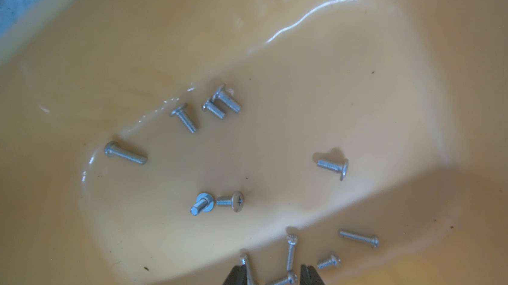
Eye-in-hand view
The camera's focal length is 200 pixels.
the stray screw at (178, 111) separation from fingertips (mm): 94
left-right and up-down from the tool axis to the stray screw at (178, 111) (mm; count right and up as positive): -54, 59
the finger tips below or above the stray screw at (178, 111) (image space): below
